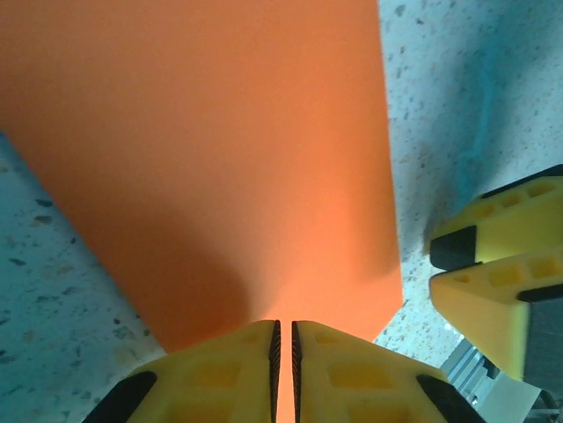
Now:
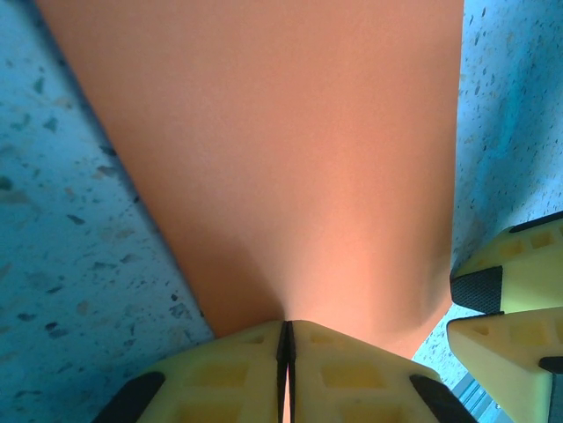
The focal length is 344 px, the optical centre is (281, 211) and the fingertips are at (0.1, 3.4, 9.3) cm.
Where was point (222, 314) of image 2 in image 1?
[170, 330]
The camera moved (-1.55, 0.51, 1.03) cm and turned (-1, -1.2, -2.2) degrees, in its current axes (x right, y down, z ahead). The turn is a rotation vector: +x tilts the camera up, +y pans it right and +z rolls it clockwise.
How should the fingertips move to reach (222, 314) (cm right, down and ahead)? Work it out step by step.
In image 1: (170, 330)
Lens distortion: small
With the camera's turn undone = (170, 330) rotated by (1, 1.2, 2.2) degrees = (174, 318)
Parallax in x = 174 - 222 = -48 px
Pixels from centre = 174 - 281 = -107 px
Depth = (focal length * move right - pixels from centre * move ahead) / parallax = (344 * (-1.55) - (-107) * 1.03) / (-48) = (-533.2 - (-110.21)) / (-48) = -422.99 / (-48) = 8.8 cm
Right of the camera = (x - centre x) * depth / focal length = (222 - 281) * 8.8 / 344 = -1.5 cm
Down from the camera = (y - centre y) * depth / focal length = (314 - 211) * 8.8 / 344 = 2.6 cm
From the fingertips = (right, down, depth) - fingertips = (-1.5, 2.6, 8.8) - (0.1, 3.4, 9.3) = (-1.6, -0.8, -0.5) cm
Between the fingers? yes
